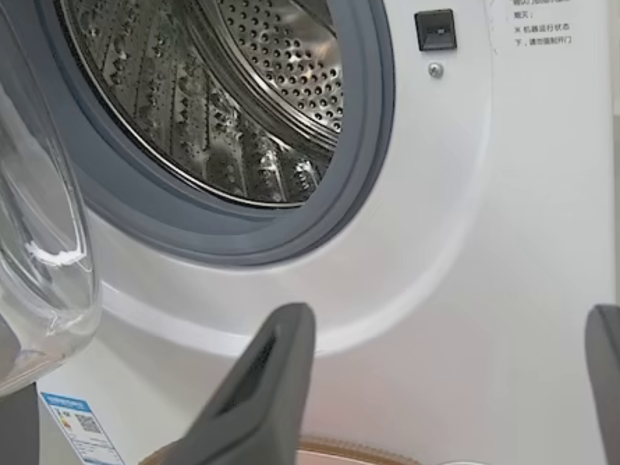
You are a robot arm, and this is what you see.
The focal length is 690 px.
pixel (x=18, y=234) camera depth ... 35.1 cm.
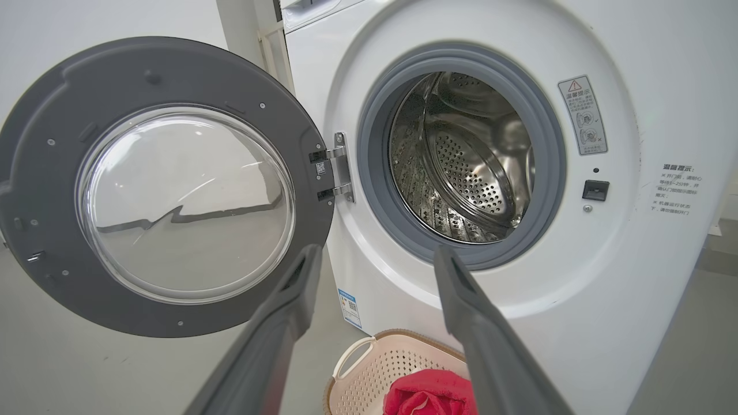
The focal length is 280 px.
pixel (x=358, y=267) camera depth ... 64.4 cm.
